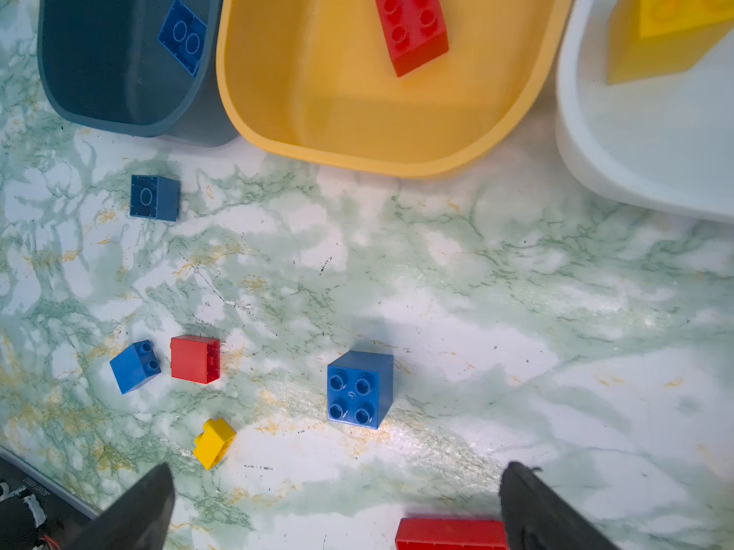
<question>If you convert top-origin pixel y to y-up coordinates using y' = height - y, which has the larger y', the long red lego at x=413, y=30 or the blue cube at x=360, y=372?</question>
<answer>The long red lego.</answer>
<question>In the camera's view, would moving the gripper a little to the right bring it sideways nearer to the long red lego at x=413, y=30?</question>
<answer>Yes.</answer>
